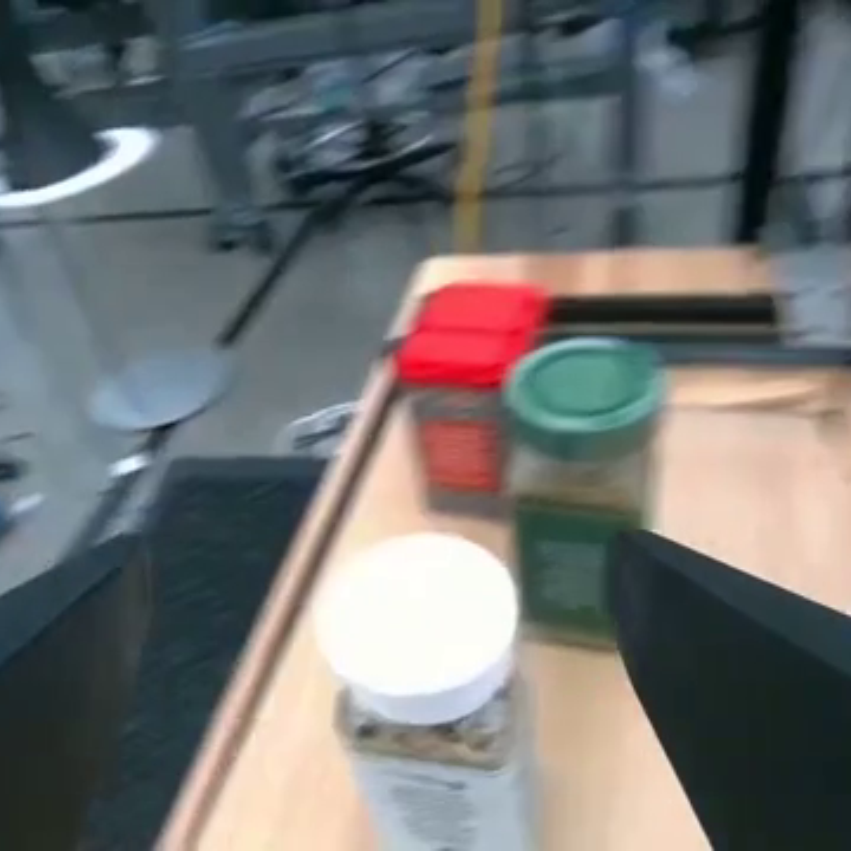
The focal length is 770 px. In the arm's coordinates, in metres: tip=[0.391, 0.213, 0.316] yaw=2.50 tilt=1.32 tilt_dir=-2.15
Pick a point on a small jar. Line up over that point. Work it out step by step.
Small jar: pixel (419, 601)
Where the gripper would land: below the picture
Gap right in the picture ≈ -0.001 m
Gap up in the picture ≈ 0.044 m
Picture right, in the arm's axes = (cos(yaw), sin(yaw)) = (cos(2.50), sin(2.50)) = (-0.801, 0.598)
Picture up, in the arm's axes = (-sin(yaw), cos(yaw)) = (-0.598, -0.801)
Move = gap right × picture right + gap up × picture up = -0.001 × (-0.801, 0.598) + 0.044 × (-0.598, -0.801) = (-0.026, -0.036) m
New position = tip + move = (0.391, 0.213) + (-0.026, -0.036) = (0.365, 0.177) m
Length of the move = √((-0.026)² + (-0.036)²) = 0.044 m
Lined up before moving (within 0.02 m)? 0.044 ≥ 0.02, so no
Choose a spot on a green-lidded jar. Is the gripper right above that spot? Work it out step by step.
Green-lidded jar: pixel (587, 381)
Where the gripper would land: below the picture
Gap right in the picture ≈ 0.057 m
Gap up in the picture ≈ 0.115 m
Picture right, in the arm's axes = (cos(yaw), sin(yaw)) = (cos(2.50), sin(2.50)) = (-0.801, 0.598)
Picture up, in the arm's axes = (-sin(yaw), cos(yaw)) = (-0.598, -0.801)
Move = gap right × picture right + gap up × picture up = 0.057 × (-0.801, 0.598) + 0.115 × (-0.598, -0.801) = (-0.114, -0.058) m
New position = tip + move = (0.391, 0.213) + (-0.114, -0.058) = (0.277, 0.155) m
Length of the move = √((-0.114)² + (-0.058)²) = 0.128 m
Lined up (within 0.02 m)? 0.128 ≥ 0.02, so no
